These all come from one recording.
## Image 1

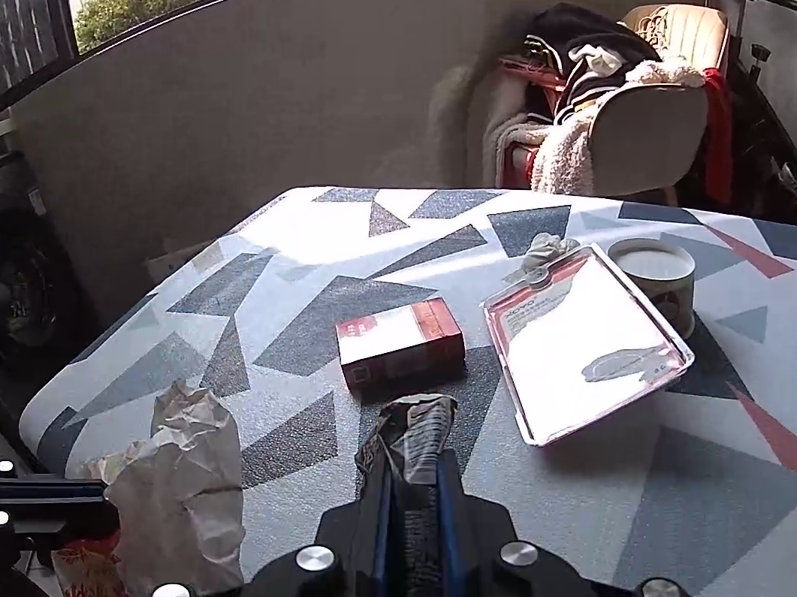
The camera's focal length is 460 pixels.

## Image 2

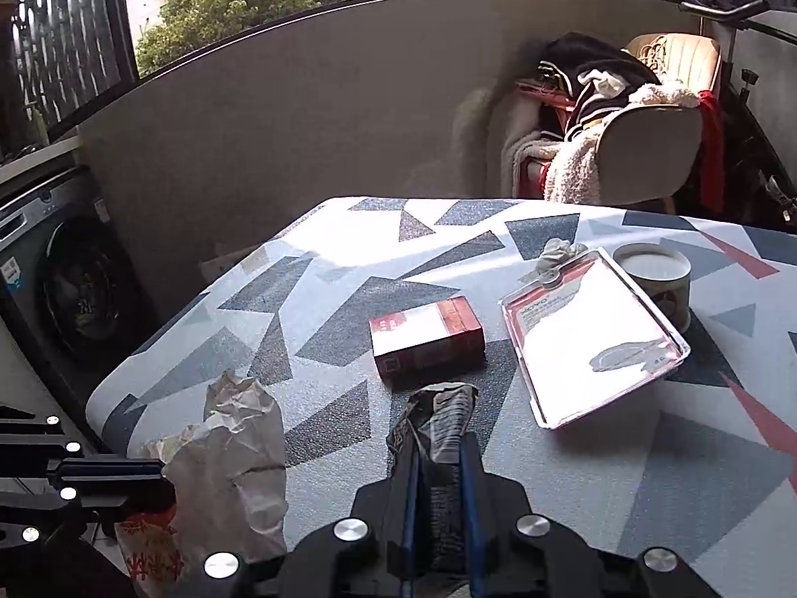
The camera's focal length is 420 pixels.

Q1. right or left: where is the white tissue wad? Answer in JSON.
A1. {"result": "right"}

